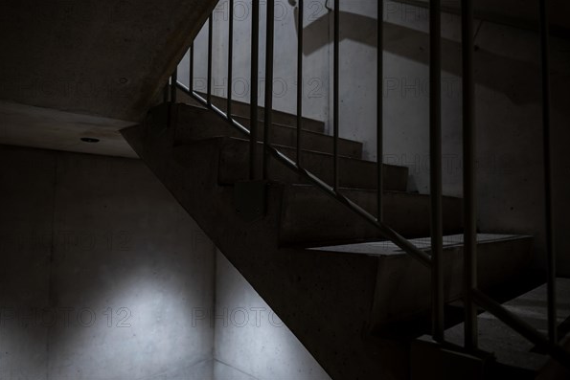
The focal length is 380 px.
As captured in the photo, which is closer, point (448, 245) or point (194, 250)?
point (448, 245)

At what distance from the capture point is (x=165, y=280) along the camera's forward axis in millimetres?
3303

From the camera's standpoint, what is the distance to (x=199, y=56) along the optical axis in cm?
418

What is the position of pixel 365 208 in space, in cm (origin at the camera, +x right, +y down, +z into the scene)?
(31, 7, 144)

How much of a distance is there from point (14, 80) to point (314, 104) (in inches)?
78.8

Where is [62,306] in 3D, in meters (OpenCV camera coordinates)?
(-1.64, 0.86, 2.78)

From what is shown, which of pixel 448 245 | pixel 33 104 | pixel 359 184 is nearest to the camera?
pixel 448 245

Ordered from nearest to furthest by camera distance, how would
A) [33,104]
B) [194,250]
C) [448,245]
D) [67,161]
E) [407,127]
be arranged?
1. [448,245]
2. [33,104]
3. [407,127]
4. [67,161]
5. [194,250]

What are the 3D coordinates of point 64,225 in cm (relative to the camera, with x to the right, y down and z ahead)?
(-164, 26, 281)

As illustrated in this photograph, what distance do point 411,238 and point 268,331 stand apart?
2121mm

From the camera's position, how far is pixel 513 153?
1.94 m

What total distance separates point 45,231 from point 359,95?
245 centimetres

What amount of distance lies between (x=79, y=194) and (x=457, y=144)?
2667mm

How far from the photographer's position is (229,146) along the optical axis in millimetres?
1312

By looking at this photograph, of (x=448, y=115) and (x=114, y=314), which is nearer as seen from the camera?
(x=448, y=115)

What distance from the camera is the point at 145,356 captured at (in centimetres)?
318

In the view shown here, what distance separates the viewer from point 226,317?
11.8 feet

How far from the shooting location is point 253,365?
334 centimetres

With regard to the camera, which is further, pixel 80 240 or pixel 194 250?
pixel 194 250

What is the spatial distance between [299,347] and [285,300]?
7.04 ft

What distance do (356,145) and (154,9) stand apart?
1.57 m

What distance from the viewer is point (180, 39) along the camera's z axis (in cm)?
140

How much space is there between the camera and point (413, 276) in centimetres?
100
